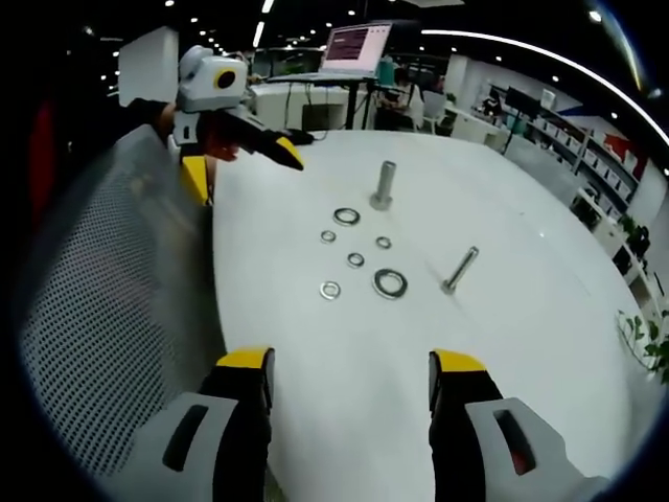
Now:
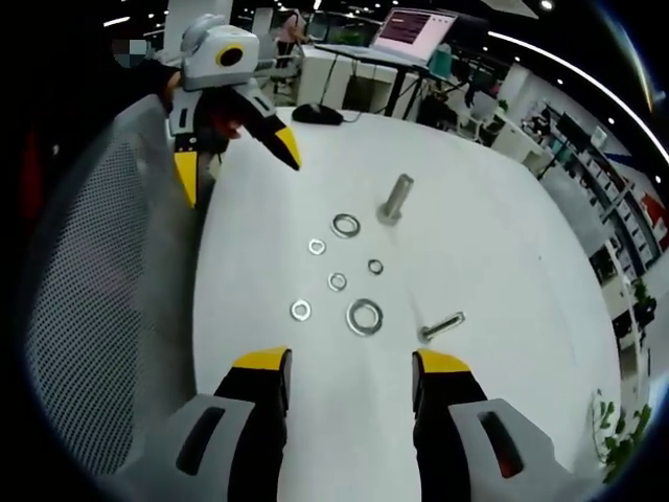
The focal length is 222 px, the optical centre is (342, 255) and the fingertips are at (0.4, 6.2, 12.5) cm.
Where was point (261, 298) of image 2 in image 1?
[289, 287]
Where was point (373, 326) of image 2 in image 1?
[400, 289]
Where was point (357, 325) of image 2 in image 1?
[385, 291]
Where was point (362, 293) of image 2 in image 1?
[380, 265]
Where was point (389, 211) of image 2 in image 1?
[380, 197]
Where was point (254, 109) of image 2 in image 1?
[251, 126]
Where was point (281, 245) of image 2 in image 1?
[294, 241]
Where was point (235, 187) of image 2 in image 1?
[235, 202]
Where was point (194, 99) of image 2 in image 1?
[194, 120]
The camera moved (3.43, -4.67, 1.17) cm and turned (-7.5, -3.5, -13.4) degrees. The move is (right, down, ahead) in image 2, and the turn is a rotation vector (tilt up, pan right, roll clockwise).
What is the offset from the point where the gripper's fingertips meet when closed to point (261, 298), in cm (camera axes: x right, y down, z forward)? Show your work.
In image 1: (289, 287)
Lens distortion: small
Without the rotation = (289, 287) rotated by (7.5, 3.5, 13.4) degrees = (301, 246)
Parallax in y = 246 - 298 = -52 px
Pixels from centre = 246 - 255 = -9 px
Depth = (focal length · move down - pixels from centre · move ahead) / parallax = (222 · (-4.67) - (-9) · 1.17) / (-52) = (-1036.74 - (-10.53)) / (-52) = -1026.21 / (-52) = 19.7 cm
Right of the camera ≈ -7.6 cm
Down from the camera ≈ 4.1 cm
Offset = (right, down, depth) - fingertips = (-7.6, 4.1, 19.7) - (0.4, 6.2, 12.5) = (-8.0, -2.1, 7.2) cm
Between the fingers? no
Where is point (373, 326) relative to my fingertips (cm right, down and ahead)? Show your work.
In image 1: (400, 289)
Lens distortion: small
Without the rotation = (400, 289) rotated by (7.5, 3.5, 13.4) degrees = (407, 274)
Parallax in y = 274 - 326 = -52 px
Pixels from centre = 274 - 255 = 19 px
Depth = (focal length · move down - pixels from centre · move ahead) / parallax = (222 · (-4.67) - 19 · 1.17) / (-52) = (-1036.74 - 22.23) / (-52) = -1058.97 / (-52) = 20.4 cm
Right of the camera ≈ 3.0 cm
Down from the camera ≈ 6.9 cm
Offset = (right, down, depth) - fingertips = (3.0, 6.9, 20.4) - (0.4, 6.2, 12.5) = (2.6, 0.7, 7.9) cm
Between the fingers? no
